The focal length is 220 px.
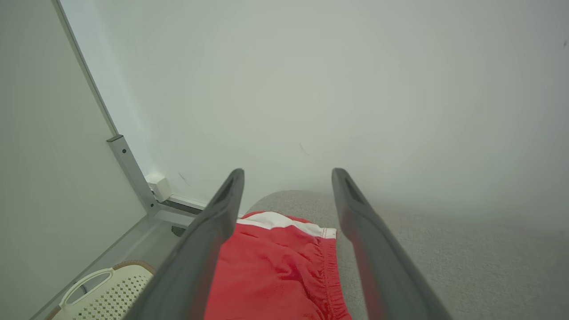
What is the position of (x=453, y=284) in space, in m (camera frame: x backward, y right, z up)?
(-0.240, 0.196, -0.133)

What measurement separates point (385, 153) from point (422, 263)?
9.41 inches

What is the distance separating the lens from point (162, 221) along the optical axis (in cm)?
81.1

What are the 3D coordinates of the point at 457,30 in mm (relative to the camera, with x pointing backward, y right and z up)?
(-320, 271, 219)

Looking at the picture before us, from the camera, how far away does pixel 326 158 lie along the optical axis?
50.4cm

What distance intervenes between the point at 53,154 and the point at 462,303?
2.720ft

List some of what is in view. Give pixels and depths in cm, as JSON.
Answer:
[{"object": "pale perforated basket", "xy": [102, 294], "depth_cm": 52.0}]

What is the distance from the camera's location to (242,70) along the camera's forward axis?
486mm

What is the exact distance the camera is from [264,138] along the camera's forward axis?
54.4 centimetres

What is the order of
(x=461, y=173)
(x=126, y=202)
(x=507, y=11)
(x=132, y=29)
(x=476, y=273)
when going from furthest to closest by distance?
(x=126, y=202)
(x=132, y=29)
(x=461, y=173)
(x=507, y=11)
(x=476, y=273)

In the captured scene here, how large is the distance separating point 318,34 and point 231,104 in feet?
0.842

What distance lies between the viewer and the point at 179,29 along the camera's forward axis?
1.632 feet

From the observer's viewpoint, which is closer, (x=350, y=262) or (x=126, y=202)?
(x=350, y=262)

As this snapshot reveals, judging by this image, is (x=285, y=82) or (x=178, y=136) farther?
(x=178, y=136)

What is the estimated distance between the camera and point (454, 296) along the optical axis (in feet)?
0.753

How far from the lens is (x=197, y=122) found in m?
0.603

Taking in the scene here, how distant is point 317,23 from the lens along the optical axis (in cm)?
39.1

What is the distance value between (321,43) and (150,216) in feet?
2.584
